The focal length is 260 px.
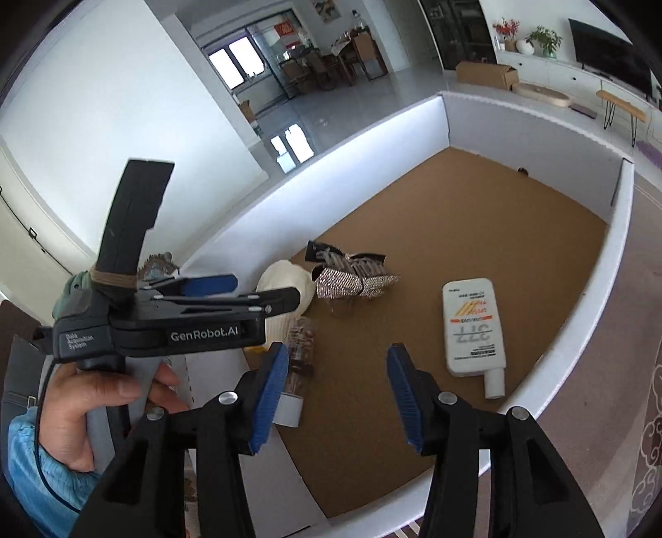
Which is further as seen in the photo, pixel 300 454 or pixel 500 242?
pixel 500 242

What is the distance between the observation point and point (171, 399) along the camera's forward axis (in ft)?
0.437

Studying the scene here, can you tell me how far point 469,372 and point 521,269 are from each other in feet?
0.393

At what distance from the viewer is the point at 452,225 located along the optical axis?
26.5 centimetres

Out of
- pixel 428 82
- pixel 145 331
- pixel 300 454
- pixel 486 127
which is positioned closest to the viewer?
pixel 145 331

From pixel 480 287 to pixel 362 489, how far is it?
0.197 m

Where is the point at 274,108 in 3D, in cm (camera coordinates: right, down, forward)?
(-113.0, -327.4, 384.2)

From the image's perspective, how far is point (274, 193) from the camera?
0.879 ft

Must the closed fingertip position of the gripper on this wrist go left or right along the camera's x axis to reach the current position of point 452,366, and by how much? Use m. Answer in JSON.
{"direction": "right", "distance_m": 0.091}

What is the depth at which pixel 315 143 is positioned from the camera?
2.009 metres

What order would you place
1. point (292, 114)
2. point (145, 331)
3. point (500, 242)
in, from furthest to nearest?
1. point (292, 114)
2. point (500, 242)
3. point (145, 331)

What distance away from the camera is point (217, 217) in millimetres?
1753

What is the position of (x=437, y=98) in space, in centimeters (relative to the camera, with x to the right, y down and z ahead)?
(15.3, -27.6, 28.3)

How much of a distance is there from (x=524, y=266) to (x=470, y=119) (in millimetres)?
239

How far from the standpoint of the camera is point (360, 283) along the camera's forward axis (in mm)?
224

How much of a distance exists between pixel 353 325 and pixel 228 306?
0.487ft

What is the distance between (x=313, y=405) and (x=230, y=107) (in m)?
3.208

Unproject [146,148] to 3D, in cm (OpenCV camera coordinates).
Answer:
(-121.5, -87.5, 113.0)

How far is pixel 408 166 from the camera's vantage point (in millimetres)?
334

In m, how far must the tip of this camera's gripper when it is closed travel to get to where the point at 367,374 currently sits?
0.100

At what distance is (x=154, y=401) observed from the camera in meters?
0.123

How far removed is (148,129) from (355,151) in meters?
1.658

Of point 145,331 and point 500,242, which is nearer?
point 145,331

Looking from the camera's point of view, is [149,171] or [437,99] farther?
[437,99]

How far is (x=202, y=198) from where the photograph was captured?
1.600 meters

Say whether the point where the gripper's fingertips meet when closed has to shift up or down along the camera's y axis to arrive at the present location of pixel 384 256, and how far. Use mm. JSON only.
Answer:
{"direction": "up", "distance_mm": 64}

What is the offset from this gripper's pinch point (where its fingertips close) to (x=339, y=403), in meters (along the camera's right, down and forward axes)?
(0.003, 0.069, 0.080)
